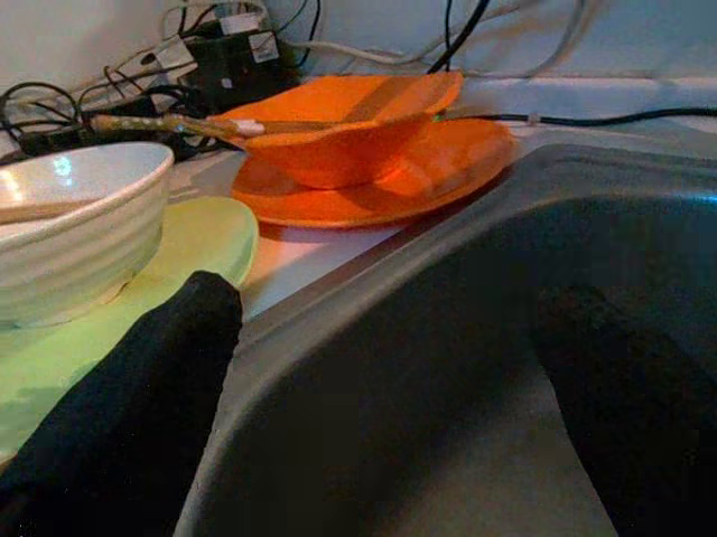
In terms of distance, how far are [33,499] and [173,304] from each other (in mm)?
37

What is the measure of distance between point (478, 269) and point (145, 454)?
24.9cm

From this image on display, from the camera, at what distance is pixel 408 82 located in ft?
1.31

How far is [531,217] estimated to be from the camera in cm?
29.6

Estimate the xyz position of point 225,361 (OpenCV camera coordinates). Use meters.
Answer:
(-0.026, 0.020, 0.089)

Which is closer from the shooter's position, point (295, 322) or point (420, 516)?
point (295, 322)

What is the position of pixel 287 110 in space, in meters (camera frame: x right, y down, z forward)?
(-0.064, -0.142, 0.419)

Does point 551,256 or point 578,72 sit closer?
point 551,256

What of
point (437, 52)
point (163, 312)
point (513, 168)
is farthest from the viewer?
point (437, 52)

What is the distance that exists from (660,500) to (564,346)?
0.03 m

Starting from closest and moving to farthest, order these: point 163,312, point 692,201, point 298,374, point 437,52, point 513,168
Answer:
point 163,312 < point 298,374 < point 692,201 < point 513,168 < point 437,52

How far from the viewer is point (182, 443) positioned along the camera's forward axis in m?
0.07

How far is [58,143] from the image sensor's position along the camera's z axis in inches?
21.13

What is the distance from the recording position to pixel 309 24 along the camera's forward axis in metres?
0.60

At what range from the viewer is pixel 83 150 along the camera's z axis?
0.29 m

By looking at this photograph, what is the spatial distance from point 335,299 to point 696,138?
0.30 meters

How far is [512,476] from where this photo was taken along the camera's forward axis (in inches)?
12.65

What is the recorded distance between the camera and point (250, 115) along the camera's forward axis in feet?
1.29

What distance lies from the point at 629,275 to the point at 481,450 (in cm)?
16.4

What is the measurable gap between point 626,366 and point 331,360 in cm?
16.3

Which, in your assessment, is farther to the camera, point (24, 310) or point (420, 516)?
point (420, 516)

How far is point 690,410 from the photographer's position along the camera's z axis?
2.40 inches

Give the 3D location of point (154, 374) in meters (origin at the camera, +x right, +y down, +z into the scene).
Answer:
(-0.030, 0.017, 0.066)
